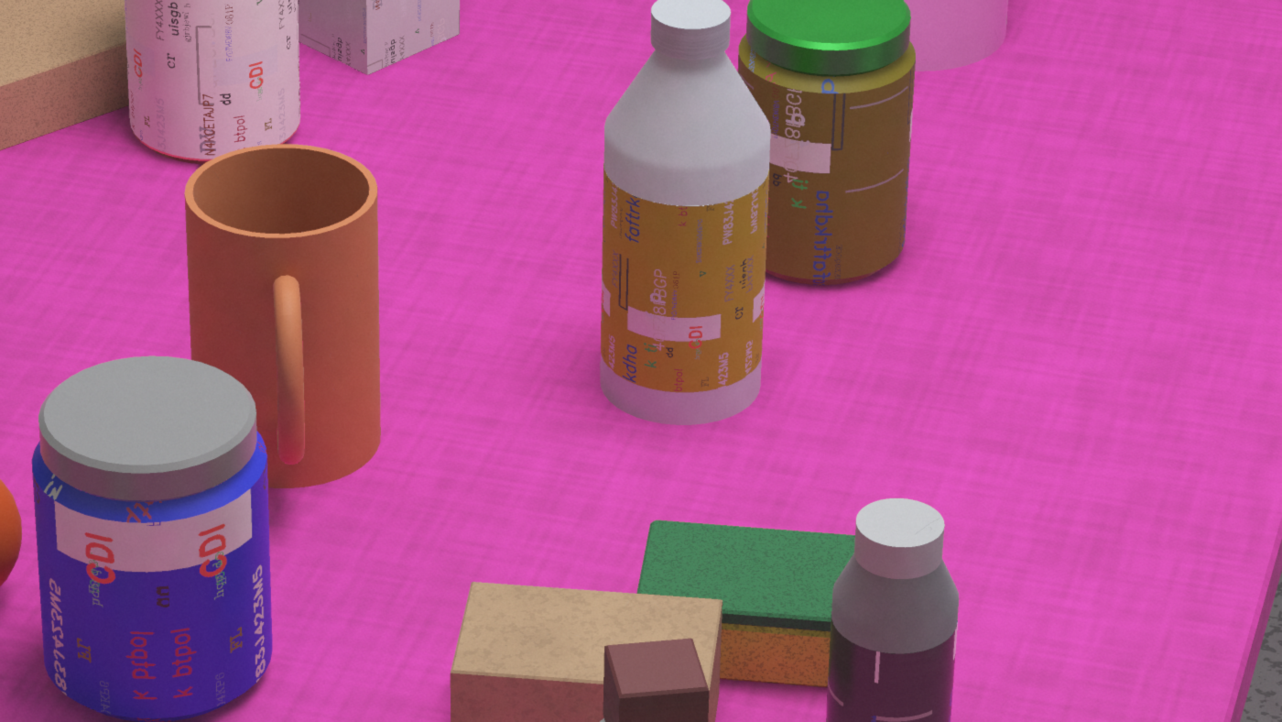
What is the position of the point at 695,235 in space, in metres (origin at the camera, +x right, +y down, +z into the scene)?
(0.021, -0.048, 1.668)

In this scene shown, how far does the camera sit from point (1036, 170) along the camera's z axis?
1.894m

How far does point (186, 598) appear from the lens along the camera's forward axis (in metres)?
1.507

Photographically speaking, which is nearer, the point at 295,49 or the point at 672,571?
the point at 672,571

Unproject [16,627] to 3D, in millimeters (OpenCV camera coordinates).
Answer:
(-226, 97, 1587)

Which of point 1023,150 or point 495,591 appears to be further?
point 1023,150

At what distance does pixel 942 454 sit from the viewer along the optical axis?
5.570 feet

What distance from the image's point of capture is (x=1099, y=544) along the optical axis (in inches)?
64.82

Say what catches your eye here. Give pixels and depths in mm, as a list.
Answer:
- box (561, 649): 1508 mm
- cube (655, 683): 1305 mm

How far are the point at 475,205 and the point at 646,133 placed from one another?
21.5cm

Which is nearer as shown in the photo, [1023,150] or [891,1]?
[891,1]

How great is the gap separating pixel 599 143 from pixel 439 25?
117 millimetres

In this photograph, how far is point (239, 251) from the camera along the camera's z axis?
161.7 cm

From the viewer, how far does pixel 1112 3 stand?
2.033m

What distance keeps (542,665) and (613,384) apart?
0.241 m

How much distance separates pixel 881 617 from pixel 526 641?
126 millimetres

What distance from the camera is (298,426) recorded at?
5.291 ft

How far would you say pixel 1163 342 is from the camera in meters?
1.773
